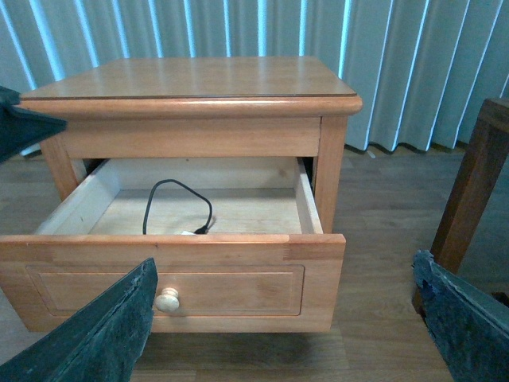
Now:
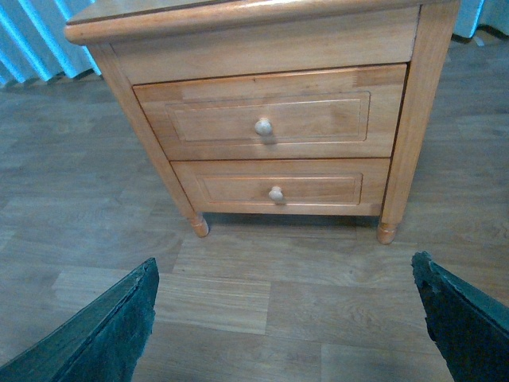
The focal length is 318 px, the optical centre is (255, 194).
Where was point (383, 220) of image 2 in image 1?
hidden
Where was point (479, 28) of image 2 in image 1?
[370, 144]
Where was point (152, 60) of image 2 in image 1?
[95, 139]
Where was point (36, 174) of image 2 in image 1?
out of view
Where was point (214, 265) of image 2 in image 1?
hidden
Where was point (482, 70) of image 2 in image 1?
[376, 175]
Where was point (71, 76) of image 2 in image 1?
out of view
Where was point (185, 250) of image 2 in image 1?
hidden
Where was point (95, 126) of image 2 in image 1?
[9, 205]
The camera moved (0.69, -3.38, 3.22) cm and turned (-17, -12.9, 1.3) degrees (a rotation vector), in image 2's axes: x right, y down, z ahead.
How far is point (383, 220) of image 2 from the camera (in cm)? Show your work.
Match in image 1: hidden, so can't triangulate
Depth ≈ 59.6 cm
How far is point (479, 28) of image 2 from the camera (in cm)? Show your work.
Match in image 1: (370, 144)
Lens distortion: small
With the camera's turn undone = (370, 144) rotated by (17, 12.9, -1.3) degrees = (476, 21)
Parallax in y = 21 − 28 = -7 px, too small to triangulate
Depth ≈ 114.6 cm
